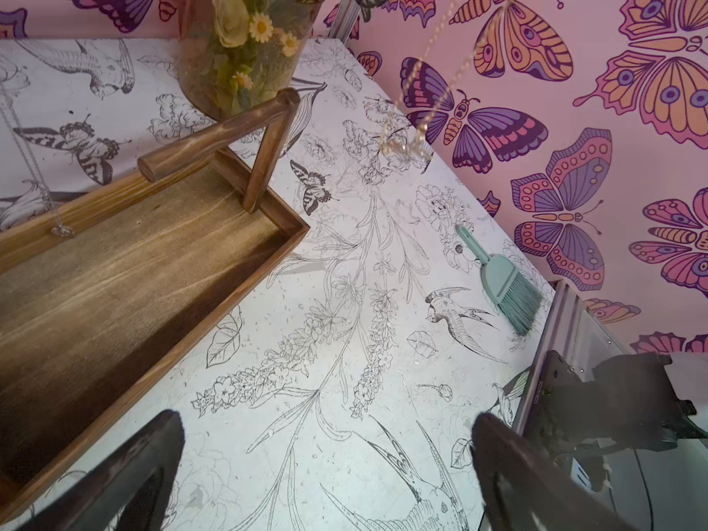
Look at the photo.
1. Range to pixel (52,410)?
Pixel (52,410) appears at a camera distance of 0.196 m.
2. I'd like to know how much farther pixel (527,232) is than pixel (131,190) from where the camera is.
The range offset of pixel (527,232) beyond pixel (131,190) is 0.406 m.
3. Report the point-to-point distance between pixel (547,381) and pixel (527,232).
Pixel (527,232) lies at a distance from pixel (547,381) of about 0.312 m.
